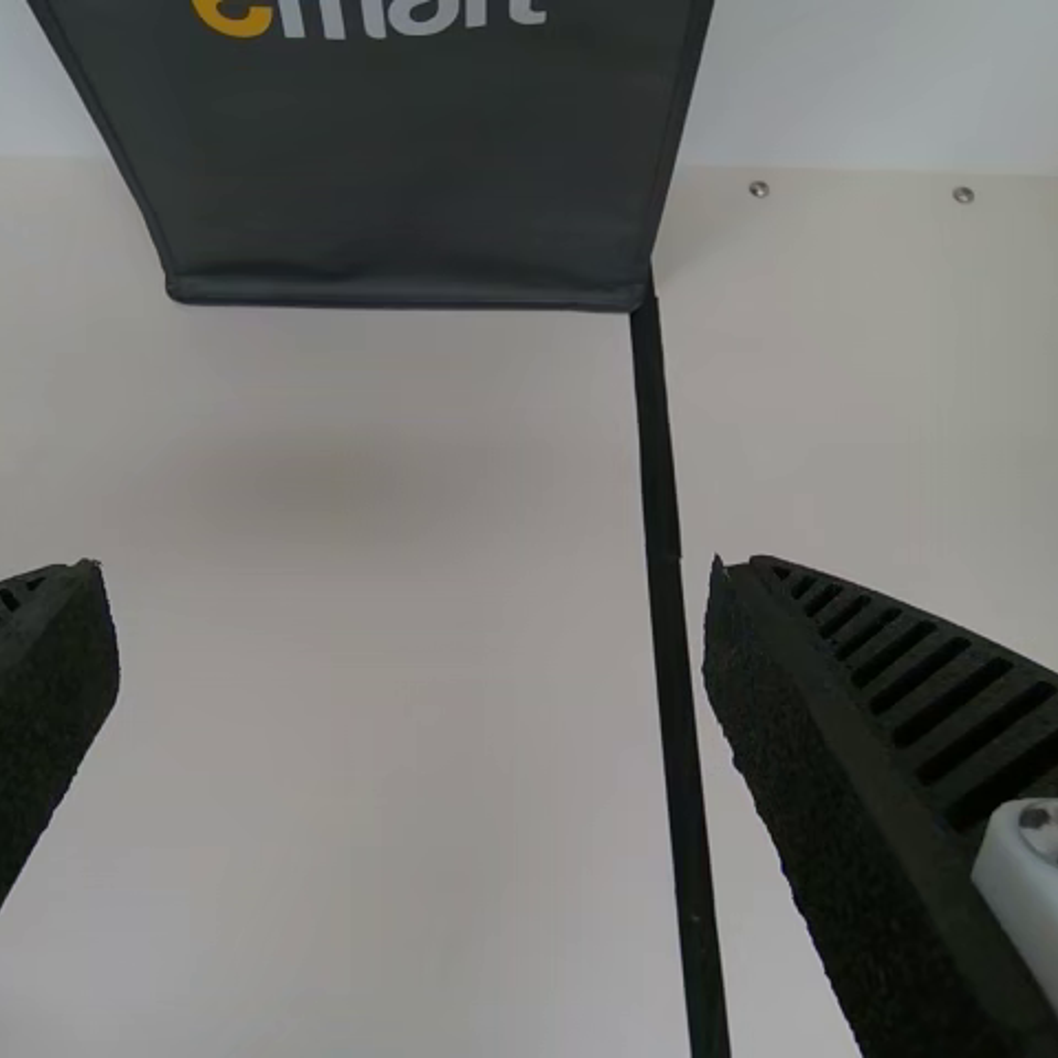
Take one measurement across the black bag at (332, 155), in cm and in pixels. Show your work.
True span ≈ 28.5 cm
Endpoints: (115, 155), (673, 155)
Apparent span = 673 − 115 = 558 px
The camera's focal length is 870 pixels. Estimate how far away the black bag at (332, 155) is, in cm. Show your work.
Distance = focal length × true span ÷ apparent span = 870 × 28.5 ÷ 558 = 44.4 cm
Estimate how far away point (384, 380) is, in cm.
51.3
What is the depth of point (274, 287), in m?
0.53
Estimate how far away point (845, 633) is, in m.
0.09
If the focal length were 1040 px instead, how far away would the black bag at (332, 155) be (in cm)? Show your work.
Distance = focal length × true span ÷ apparent span = 1040 × 28.5 ÷ 558 = 53.1 cm
